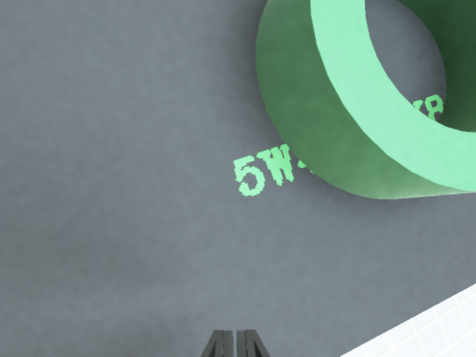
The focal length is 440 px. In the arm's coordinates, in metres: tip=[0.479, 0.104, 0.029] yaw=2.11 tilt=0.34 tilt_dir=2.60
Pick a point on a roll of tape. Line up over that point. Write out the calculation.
Roll of tape: pixel (350, 87)
Going straight down, the gripper lands at: (196, 314)
Offset right in the image: about 0.038 m
Offset up in the image: about 0.071 m
Image right, in the arm's axes = (cos(yaw), sin(yaw)) = (cos(2.11), sin(2.11)) = (-0.513, 0.858)
Image up, in the arm's axes = (-sin(yaw), cos(yaw)) = (-0.858, -0.513)
Move = offset right * image right + offset up * image up = 0.038 * (-0.513, 0.858) + 0.071 * (-0.858, -0.513) = (-0.080, -0.004) m
New position = tip + move = (0.479, 0.104) + (-0.080, -0.004) = (0.399, 0.100) m
Length of the move = sqrt((-0.080)^2 + (-0.004)^2) = 0.080 m
Lined up before the move (within 0.02 m)? 0.080 >= 0.02, so no
